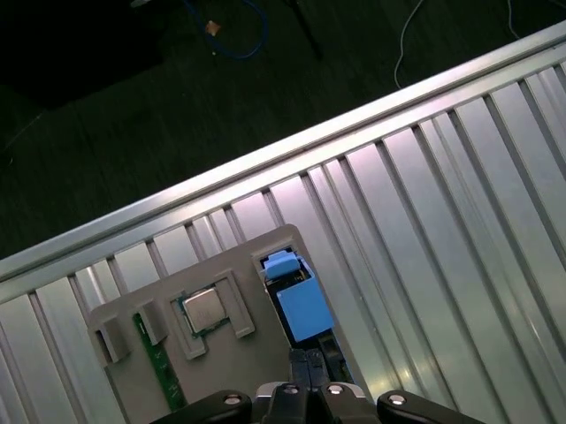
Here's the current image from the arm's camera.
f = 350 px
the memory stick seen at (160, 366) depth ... 296 mm
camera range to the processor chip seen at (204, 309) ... 309 mm
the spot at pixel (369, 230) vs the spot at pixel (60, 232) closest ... the spot at pixel (369, 230)
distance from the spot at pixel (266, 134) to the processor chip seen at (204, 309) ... 907 mm
